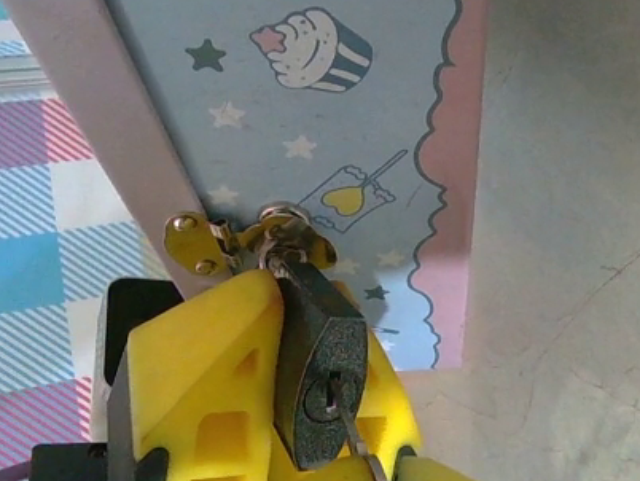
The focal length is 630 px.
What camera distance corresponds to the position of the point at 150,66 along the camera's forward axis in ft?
0.359

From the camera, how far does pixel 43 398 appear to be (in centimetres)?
69.4

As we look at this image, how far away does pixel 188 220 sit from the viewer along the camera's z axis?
13.4 centimetres

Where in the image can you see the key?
(363,448)

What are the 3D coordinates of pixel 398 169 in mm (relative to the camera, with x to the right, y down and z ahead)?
(16, -14, 125)

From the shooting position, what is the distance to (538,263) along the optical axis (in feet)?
0.689

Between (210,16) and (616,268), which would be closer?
(210,16)

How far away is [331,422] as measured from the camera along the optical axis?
115 mm

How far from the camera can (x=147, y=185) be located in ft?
0.422

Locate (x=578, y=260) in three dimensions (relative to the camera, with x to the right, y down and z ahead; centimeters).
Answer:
(8.0, 0.6, 18.8)

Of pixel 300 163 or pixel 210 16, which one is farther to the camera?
pixel 300 163

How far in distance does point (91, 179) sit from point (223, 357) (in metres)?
0.719

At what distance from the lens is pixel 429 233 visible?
0.450 feet

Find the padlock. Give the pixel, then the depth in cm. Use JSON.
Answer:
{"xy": [322, 368], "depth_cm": 11.0}

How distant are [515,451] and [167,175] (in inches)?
7.51

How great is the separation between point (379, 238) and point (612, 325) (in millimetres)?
86

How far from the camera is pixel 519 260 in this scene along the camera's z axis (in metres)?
0.223

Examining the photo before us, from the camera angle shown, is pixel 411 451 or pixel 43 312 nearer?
pixel 411 451

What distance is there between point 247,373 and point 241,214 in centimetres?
3.5
